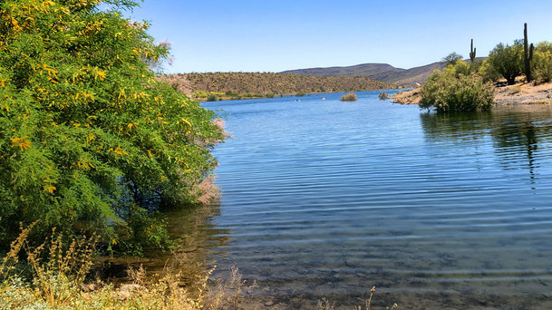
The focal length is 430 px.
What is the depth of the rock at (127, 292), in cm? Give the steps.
Edge pixels: (120, 298), (136, 283)
Physical size: about 34.6 cm
Size in pixels = sqrt((136 - 120)^2 + (298 - 283)^2) = 22 px
Distance from the camera = focal length * physical size / size in pixels = 430 * 34.6 / 22 = 676.3 cm
